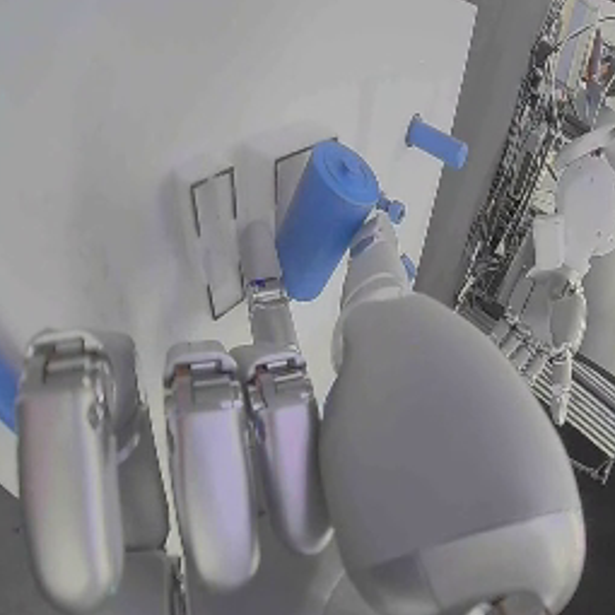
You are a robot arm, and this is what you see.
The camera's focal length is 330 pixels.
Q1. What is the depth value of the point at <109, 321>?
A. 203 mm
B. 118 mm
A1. B

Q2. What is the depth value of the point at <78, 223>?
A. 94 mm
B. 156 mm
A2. A

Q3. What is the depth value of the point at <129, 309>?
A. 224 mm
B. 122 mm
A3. B

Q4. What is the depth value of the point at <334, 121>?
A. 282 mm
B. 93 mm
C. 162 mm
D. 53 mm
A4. C

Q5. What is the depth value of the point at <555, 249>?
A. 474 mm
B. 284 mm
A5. B

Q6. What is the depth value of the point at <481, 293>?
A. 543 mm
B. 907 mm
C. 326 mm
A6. B

